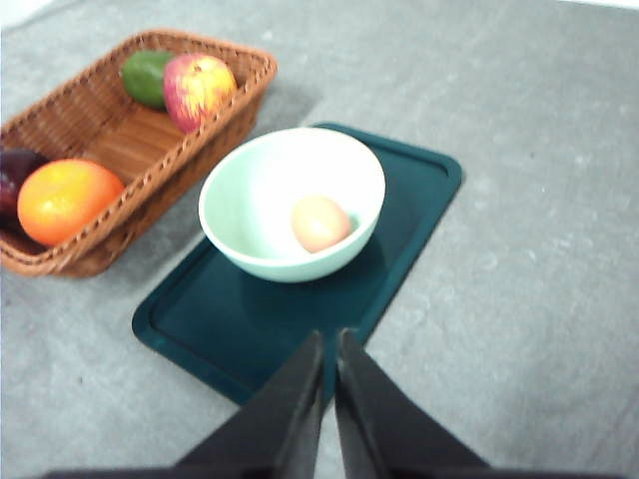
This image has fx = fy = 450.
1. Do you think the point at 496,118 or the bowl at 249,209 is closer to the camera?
The bowl at 249,209
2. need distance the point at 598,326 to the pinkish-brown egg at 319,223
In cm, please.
20.1 centimetres
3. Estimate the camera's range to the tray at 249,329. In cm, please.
32.4 centimetres
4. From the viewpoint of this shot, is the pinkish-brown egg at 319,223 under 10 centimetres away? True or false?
False
